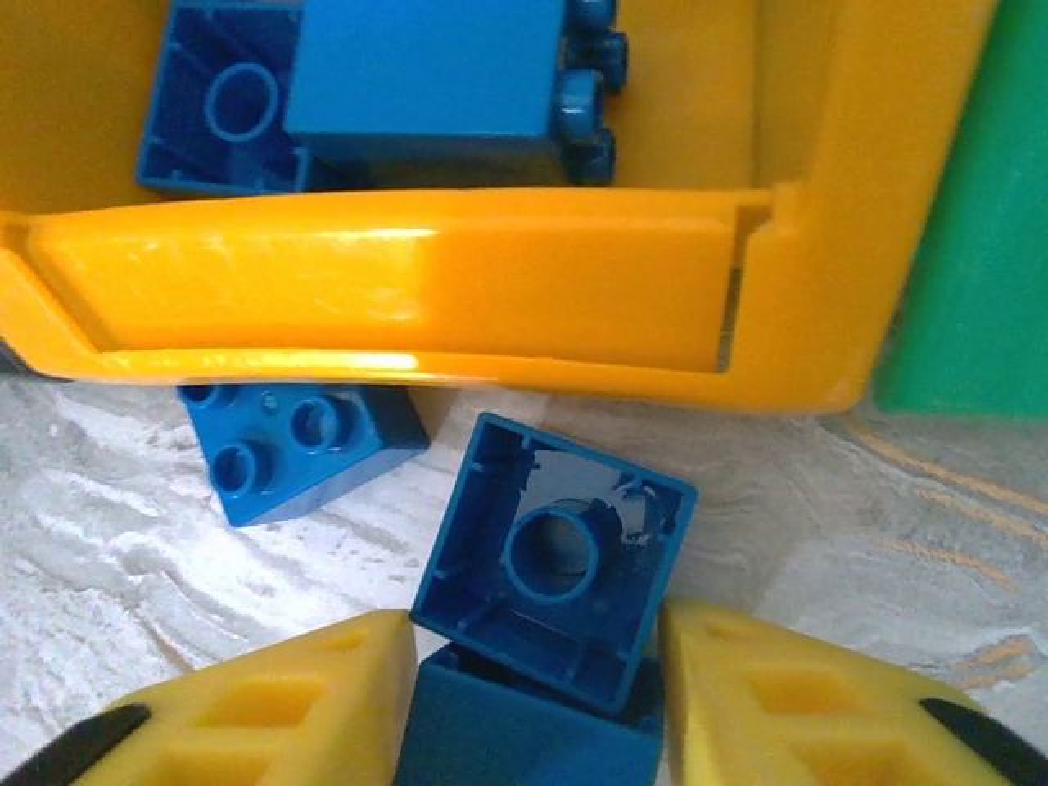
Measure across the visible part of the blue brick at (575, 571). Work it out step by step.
True span ≈ 3.1 cm
Edges: (443, 524), (660, 602)
Apparent span = √((660 − 443)² + (602 − 524)²) = 231 px
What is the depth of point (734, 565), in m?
0.102
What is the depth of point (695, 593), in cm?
10.4
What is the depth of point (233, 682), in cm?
7.0
